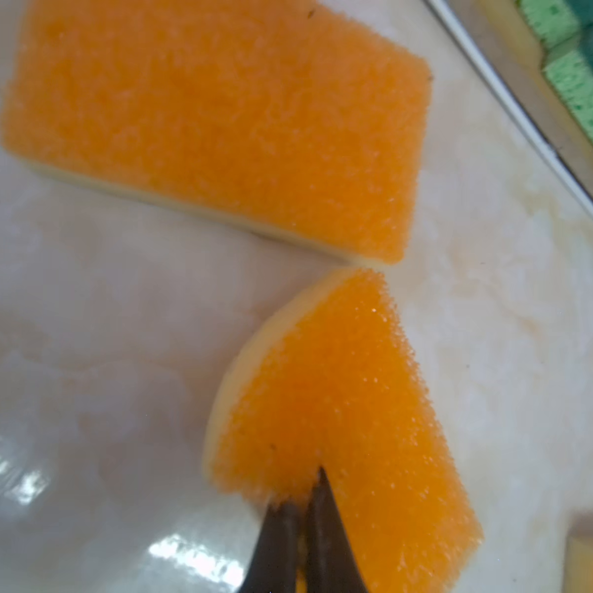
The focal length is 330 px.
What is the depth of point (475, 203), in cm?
15.5
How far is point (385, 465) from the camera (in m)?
0.10
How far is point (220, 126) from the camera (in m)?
0.09
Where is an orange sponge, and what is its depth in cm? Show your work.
Pixel: (247, 112)
Opposite edges: (21, 42), (419, 154)
Size in the image = √((419 - 21)² + (154 - 42)²) = 413 px
True size ≈ 11.4 cm
Distance from the camera = focal length · true size / size in the image = 330 · 11.4 / 413 = 9.1 cm
